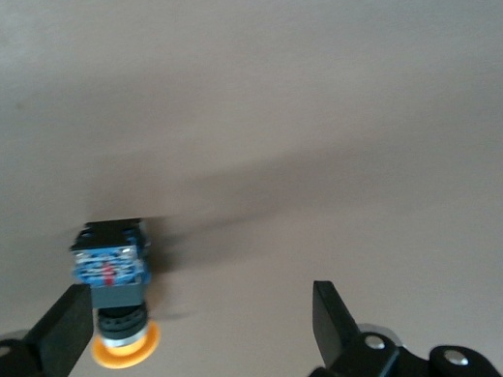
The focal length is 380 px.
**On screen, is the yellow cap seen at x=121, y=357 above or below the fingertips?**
below

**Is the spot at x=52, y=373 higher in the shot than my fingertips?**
no

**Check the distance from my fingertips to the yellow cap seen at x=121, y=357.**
about 9.1 centimetres

